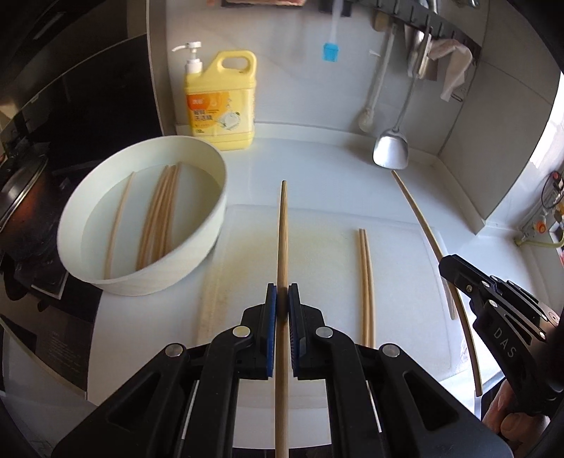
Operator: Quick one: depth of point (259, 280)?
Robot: approx. 26 centimeters
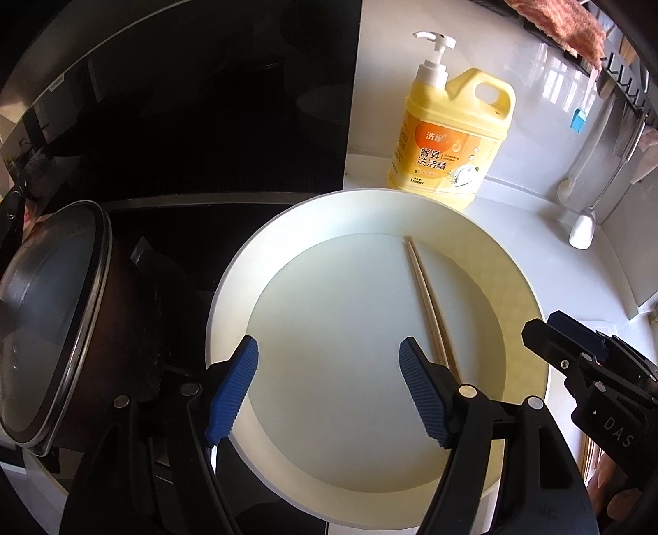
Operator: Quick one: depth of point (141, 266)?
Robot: approx. 21 centimeters
